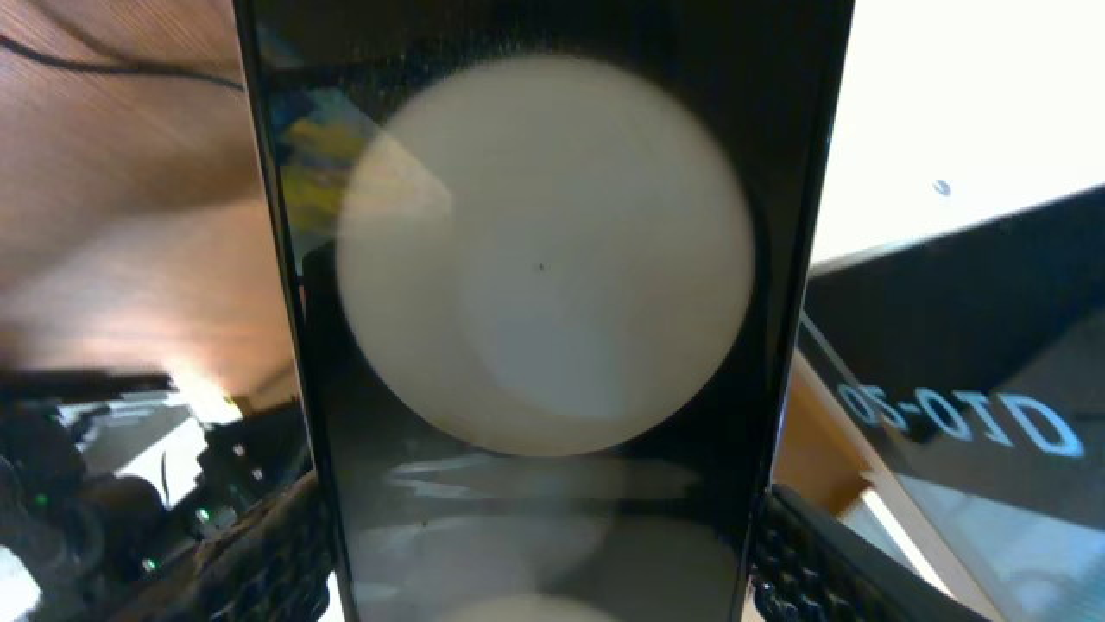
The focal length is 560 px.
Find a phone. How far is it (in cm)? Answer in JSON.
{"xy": [543, 161], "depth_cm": 7.2}
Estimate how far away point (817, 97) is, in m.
0.070
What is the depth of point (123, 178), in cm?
33.3
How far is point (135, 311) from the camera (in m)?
0.472
